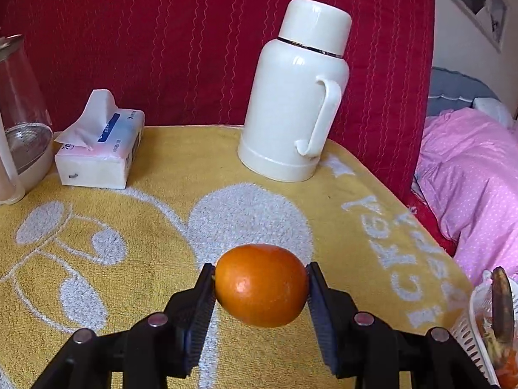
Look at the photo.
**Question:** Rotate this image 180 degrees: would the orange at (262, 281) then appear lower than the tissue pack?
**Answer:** no

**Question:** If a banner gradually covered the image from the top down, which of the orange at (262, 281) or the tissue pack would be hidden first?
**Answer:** the tissue pack

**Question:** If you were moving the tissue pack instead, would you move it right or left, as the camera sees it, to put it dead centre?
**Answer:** right

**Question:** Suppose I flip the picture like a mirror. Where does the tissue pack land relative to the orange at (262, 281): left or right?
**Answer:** right

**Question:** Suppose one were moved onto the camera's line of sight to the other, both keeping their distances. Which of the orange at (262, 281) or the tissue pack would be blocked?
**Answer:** the tissue pack

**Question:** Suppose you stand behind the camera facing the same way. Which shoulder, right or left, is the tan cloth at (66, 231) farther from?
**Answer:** right

